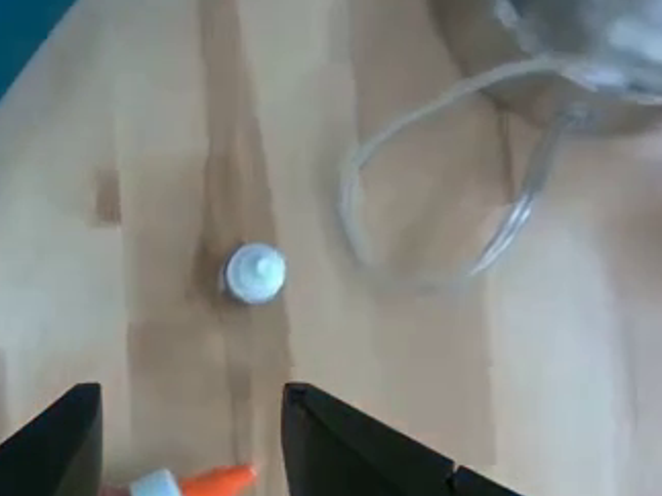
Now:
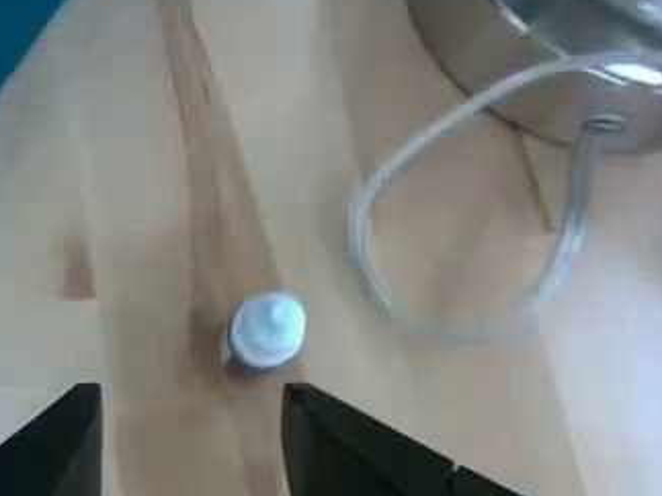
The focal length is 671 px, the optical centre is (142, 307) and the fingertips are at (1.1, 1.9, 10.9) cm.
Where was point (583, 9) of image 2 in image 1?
[570, 11]
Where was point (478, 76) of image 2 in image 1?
[475, 57]
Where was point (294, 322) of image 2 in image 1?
[275, 272]
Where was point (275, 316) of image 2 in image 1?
[260, 267]
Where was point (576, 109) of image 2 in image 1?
[553, 98]
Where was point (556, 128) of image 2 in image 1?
[536, 111]
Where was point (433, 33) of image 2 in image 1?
[442, 2]
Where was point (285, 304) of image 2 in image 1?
[271, 257]
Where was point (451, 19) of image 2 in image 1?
out of view
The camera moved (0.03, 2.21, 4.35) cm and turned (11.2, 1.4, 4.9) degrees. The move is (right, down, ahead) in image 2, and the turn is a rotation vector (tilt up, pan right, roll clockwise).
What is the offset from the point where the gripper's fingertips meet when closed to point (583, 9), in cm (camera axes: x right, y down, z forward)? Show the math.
In image 1: (570, 11)
Lens distortion: small
Corrected for the turn = (570, 11) rotated by (-11.2, -1.4, -4.9) degrees = (501, 129)
Shift in y = 129 - 9 = 120 px
Pixels from centre = 129 - 307 = -178 px
Depth = (focal length * move down - pixels from centre * move ahead) / shift = (671 * 2.21 - (-178) * 4.35) / 120 = (1482.91 - (-774.3)) / 120 = 2257.21 / 120 = 18.8 cm
Right of the camera ~ 12.6 cm
Down from the camera ~ -8.5 cm
From the fingertips = (right, down, depth) - fingertips = (12.6, -8.5, 18.8) - (1.1, 1.9, 10.9) = (11.5, -10.4, 7.9) cm
Would closing now pinch that exact spot? no
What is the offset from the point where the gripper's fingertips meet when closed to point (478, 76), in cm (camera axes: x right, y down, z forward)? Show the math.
In image 1: (475, 57)
Lens distortion: small
Corrected for the turn = (475, 57) rotated by (-11.2, -1.4, -4.9) degrees = (422, 175)
Shift in y = 175 - 76 = 99 px
Pixels from centre = 175 - 307 = -132 px
Depth = (focal length * move down - pixels from centre * move ahead) / shift = (671 * 2.21 - (-132) * 4.35) / 99 = (1482.91 - (-574.2)) / 99 = 2057.11 / 99 = 20.8 cm
Right of the camera ~ 10.6 cm
Down from the camera ~ -7.2 cm
From the fingertips = (right, down, depth) - fingertips = (10.6, -7.2, 20.8) - (1.1, 1.9, 10.9) = (9.5, -9.1, 9.9) cm
Would closing now pinch that exact spot? no
